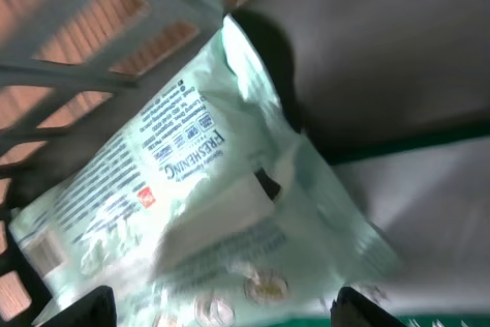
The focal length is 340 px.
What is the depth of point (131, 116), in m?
0.112
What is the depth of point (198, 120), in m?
0.087
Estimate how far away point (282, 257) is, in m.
0.088
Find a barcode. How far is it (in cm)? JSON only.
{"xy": [44, 255], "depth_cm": 12.3}
